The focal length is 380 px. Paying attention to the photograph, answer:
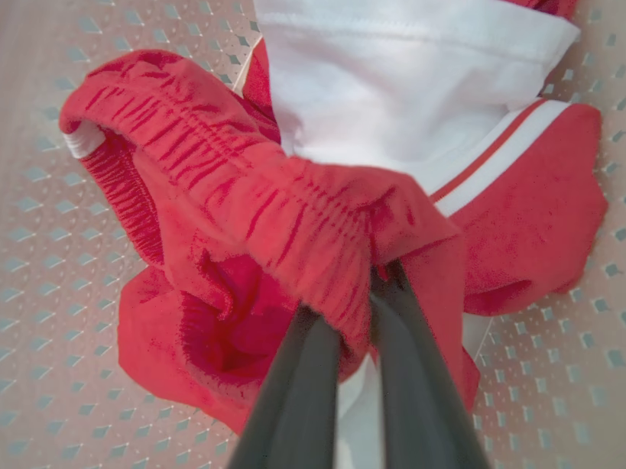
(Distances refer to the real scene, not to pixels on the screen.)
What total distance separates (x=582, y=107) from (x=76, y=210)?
0.726ft

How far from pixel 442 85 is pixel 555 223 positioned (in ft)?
0.242

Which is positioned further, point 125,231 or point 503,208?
point 125,231

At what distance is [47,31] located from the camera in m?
0.133

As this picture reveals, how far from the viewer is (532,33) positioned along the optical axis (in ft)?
0.443

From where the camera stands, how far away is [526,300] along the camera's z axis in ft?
0.508

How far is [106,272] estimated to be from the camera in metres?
0.193

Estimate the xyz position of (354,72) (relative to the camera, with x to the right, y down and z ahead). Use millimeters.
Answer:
(17, -67, 150)

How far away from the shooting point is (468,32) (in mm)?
134

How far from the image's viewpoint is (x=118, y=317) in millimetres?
203

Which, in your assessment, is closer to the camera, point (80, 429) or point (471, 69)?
point (471, 69)

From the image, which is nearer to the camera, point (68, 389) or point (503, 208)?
point (503, 208)

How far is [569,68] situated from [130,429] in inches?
10.55

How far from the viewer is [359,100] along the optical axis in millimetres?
156

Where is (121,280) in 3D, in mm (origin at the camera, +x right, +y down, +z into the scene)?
(-98, 23, 201)

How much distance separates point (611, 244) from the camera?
13.2 centimetres

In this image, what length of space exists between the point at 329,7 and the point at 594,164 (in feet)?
0.413
